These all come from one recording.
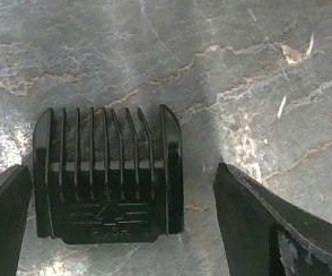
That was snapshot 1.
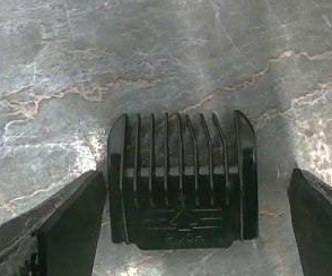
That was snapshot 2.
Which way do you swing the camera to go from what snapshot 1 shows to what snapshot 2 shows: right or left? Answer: left
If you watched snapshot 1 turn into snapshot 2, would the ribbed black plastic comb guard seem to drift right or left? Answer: right
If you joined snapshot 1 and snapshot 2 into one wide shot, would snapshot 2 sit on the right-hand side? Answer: no
